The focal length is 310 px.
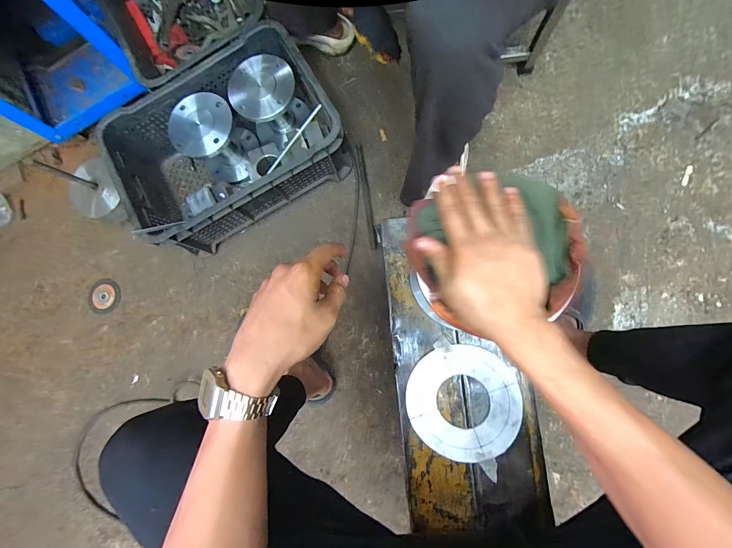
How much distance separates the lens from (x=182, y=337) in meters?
0.857

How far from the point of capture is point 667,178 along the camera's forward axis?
0.776m

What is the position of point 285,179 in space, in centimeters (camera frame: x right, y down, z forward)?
(-18.7, -21.8, 72.6)

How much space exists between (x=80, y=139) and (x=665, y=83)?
5.407 feet

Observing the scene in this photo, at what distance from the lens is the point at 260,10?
0.765 metres

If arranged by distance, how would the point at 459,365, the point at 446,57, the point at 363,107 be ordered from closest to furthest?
1. the point at 446,57
2. the point at 459,365
3. the point at 363,107

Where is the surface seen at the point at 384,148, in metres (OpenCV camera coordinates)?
(0.050, -0.344, 0.857)

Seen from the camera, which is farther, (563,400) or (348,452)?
(348,452)

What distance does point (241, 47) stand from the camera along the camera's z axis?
77.7cm

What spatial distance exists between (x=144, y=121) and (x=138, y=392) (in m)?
0.712

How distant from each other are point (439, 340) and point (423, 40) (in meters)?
0.402

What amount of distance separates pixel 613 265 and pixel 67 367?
1448mm

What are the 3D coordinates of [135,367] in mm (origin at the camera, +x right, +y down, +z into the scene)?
(-609, 247, 828)

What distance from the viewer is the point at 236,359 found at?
0.771 feet

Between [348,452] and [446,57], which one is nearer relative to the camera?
[446,57]

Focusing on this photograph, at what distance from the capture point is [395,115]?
0.868 m

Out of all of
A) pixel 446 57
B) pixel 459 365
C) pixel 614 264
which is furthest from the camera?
pixel 614 264

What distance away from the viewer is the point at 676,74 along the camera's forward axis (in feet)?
2.571

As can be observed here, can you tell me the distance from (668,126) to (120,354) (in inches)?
60.95

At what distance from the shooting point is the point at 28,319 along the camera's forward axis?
2.979ft

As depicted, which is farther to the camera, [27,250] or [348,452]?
[27,250]

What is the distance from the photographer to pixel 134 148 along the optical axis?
83.1 centimetres

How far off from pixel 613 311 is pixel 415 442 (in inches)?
23.99
